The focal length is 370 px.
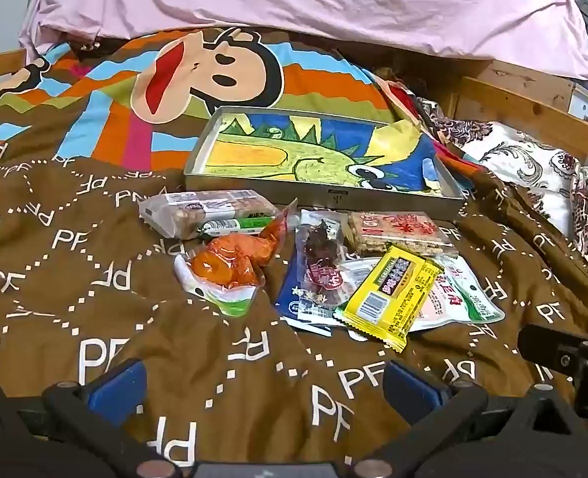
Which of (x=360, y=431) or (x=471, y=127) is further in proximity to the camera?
(x=471, y=127)

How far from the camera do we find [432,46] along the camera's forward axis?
0.768 m

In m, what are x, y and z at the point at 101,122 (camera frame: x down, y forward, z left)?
(-0.178, 0.475, 0.278)

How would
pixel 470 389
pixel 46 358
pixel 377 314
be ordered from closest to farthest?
pixel 470 389 < pixel 46 358 < pixel 377 314

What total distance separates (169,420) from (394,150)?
568 mm

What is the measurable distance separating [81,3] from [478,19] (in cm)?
97.8

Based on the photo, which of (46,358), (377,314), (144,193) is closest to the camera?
(46,358)

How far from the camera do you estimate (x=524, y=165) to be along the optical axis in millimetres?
545

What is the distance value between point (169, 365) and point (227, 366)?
3.0 centimetres

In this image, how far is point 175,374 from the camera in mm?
173

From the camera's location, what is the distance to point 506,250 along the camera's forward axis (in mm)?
355

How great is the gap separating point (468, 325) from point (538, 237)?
191 millimetres

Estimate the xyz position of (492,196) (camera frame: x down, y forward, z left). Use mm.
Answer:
(-64, 460, -275)

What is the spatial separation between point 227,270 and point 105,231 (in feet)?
0.366

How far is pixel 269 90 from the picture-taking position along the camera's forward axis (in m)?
0.680

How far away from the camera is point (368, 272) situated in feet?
1.066

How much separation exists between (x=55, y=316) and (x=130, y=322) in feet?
0.154

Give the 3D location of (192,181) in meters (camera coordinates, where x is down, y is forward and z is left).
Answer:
(-0.069, 0.424, 0.119)

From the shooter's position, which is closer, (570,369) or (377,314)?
(570,369)

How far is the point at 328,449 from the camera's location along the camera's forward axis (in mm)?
145

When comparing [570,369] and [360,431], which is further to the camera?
[360,431]

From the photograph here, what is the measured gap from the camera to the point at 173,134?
0.548 m

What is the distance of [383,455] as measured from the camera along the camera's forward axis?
0.062m
